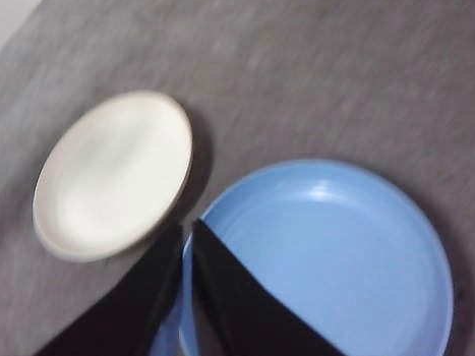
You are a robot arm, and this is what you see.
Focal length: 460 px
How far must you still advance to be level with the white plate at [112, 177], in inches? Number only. 13.9
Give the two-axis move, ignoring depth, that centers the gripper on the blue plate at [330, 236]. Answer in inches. right: 4.4; down: 5.5
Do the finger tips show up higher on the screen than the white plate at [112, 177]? No.
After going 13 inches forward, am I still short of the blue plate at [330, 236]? No.
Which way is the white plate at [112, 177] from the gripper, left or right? left
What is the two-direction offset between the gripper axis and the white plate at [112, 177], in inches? left: 3.2; down: 6.6
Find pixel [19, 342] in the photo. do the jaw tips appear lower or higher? Higher.
